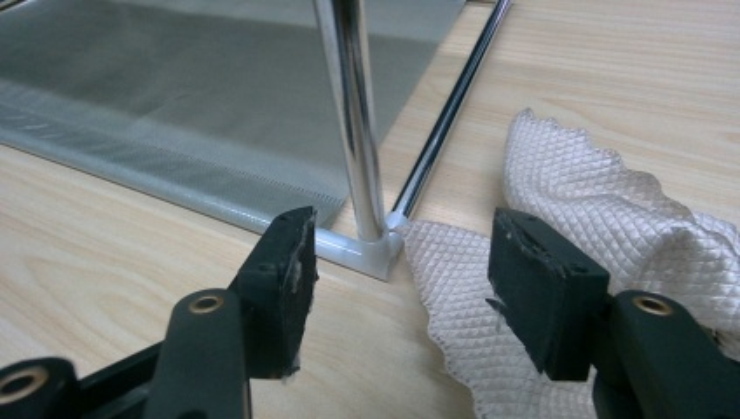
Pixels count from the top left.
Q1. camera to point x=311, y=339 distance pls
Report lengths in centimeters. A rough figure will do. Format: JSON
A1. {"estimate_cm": 14}

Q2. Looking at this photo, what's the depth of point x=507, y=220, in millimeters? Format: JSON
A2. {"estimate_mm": 93}

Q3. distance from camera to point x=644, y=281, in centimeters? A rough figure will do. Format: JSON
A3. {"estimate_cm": 9}

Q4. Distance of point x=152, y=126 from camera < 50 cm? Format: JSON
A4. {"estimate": true}

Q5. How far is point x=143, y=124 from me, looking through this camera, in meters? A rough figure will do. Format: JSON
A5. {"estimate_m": 0.23}

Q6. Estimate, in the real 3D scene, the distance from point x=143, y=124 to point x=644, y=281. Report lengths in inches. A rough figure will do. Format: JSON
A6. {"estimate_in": 10}

